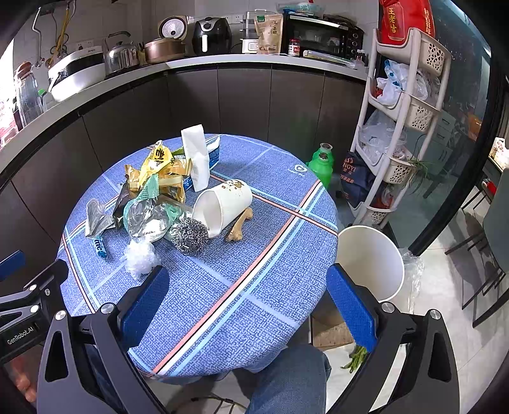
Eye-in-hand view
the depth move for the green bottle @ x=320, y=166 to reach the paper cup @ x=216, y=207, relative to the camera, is closer
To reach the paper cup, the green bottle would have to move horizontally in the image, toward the left.
